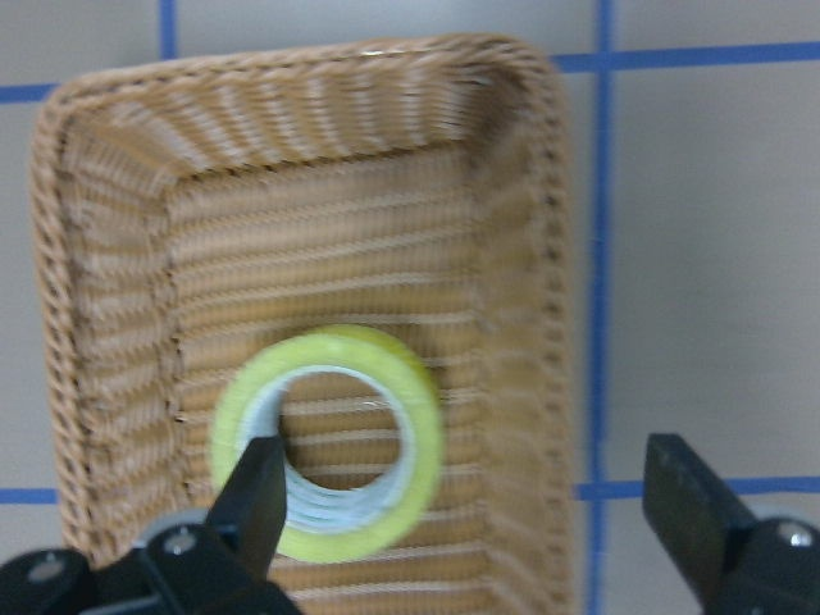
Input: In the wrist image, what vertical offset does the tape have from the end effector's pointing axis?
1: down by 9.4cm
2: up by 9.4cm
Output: 1
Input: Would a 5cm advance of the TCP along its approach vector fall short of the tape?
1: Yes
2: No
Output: 1
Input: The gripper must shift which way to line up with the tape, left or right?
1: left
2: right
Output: 1
